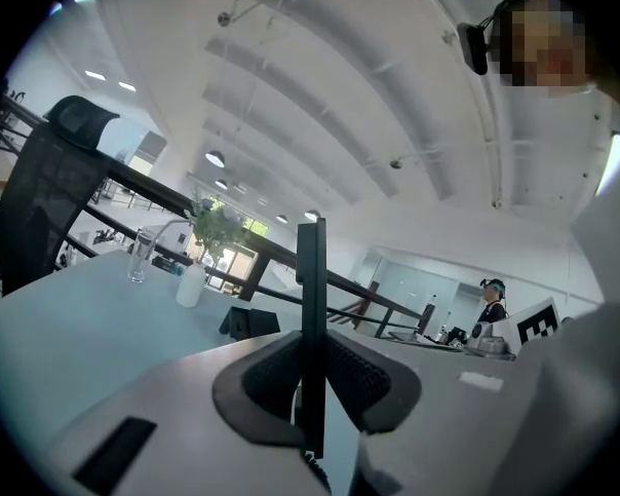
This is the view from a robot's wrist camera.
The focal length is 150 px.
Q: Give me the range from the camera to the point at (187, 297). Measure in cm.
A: 34.2 cm
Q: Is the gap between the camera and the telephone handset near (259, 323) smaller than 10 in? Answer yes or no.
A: no
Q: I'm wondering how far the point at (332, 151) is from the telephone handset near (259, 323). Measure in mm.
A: 4276 mm
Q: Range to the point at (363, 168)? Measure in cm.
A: 340.5 cm
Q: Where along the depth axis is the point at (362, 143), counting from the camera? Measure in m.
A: 2.944 m
